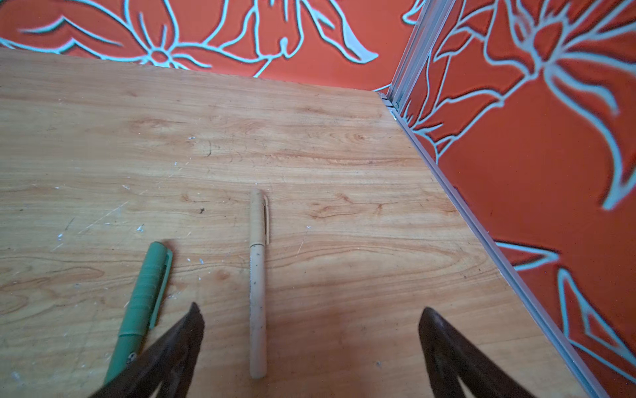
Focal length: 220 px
**gripper pushed 1.2 centimeters where it points... still short of the dark green pen?
a: Yes
b: No**
a: Yes

**how much left or right till im lined up with the dark green pen
a: right by 10.4 centimeters
b: left by 10.4 centimeters**
b: left by 10.4 centimeters

